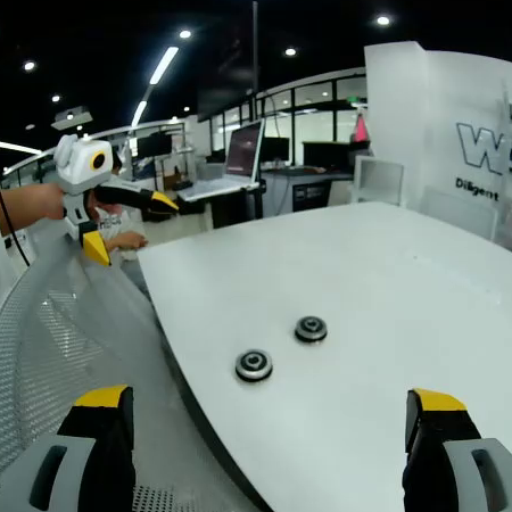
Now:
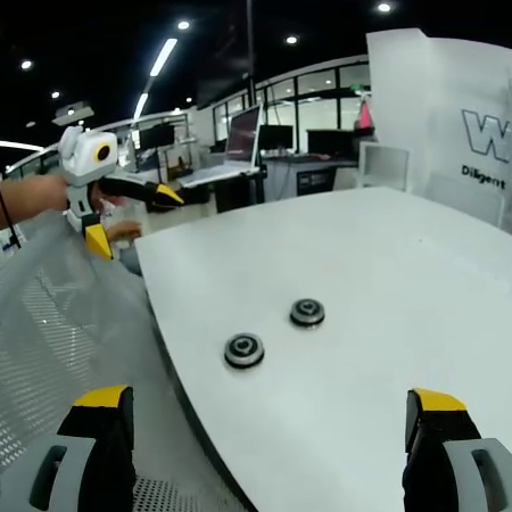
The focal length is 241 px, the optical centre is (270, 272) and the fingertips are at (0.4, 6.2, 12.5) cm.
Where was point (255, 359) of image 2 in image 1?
[265, 374]
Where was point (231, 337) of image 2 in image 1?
[242, 353]
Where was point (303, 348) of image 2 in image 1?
[308, 363]
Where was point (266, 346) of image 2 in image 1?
[274, 361]
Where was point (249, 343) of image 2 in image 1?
[259, 358]
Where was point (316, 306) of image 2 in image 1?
[320, 323]
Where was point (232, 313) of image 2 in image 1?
[237, 329]
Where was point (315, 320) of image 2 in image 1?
[319, 336]
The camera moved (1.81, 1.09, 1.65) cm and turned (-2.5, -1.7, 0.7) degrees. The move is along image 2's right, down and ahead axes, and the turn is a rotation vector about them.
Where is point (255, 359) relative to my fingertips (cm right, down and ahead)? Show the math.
In image 1: (265, 374)
Lens distortion: small
Without the rotation = (265, 374) rotated by (2.5, 1.7, -0.7) degrees = (273, 362)
Parallax in x = 273 - 255 = 18 px
Pixels from centre = 273 - 270 = 3 px
Depth = (focal length · move right - pixels from centre · move ahead) / parallax = (241 · 1.81 - 3 · 1.65) / 18 = (436.21 - 4.95) / 18 = 431.26 / 18 = 24.0 cm
Right of the camera ≈ -1.5 cm
Down from the camera ≈ 9.1 cm
From the fingertips = (right, down, depth) - fingertips = (-1.5, 9.1, 24.0) - (0.4, 6.2, 12.5) = (-1.9, 2.9, 11.5) cm
Between the fingers? no
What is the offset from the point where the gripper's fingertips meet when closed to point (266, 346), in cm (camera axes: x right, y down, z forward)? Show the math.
In image 1: (274, 361)
Lens distortion: small
Without the rotation = (274, 361) rotated by (2.5, 1.7, -0.7) degrees = (282, 349)
Parallax in x = 282 - 266 = 16 px
Pixels from centre = 282 - 270 = 12 px
Depth = (focal length · move right - pixels from centre · move ahead) / parallax = (241 · 1.81 - 12 · 1.65) / 16 = (436.21 - 19.8) / 16 = 416.41 / 16 = 26.0 cm
Right of the camera ≈ -0.4 cm
Down from the camera ≈ 8.3 cm
From the fingertips = (right, down, depth) - fingertips = (-0.4, 8.3, 26.0) - (0.4, 6.2, 12.5) = (-0.8, 2.1, 13.5) cm
Between the fingers? no
